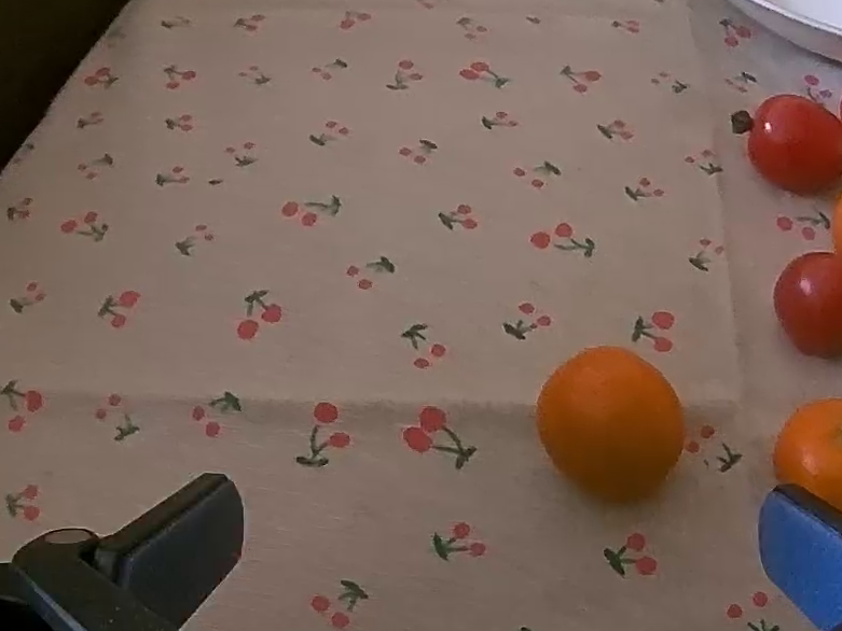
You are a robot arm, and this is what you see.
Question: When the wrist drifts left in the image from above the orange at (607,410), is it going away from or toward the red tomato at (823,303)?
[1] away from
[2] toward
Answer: [1] away from

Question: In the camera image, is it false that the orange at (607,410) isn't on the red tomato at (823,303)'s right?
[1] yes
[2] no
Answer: [2] no

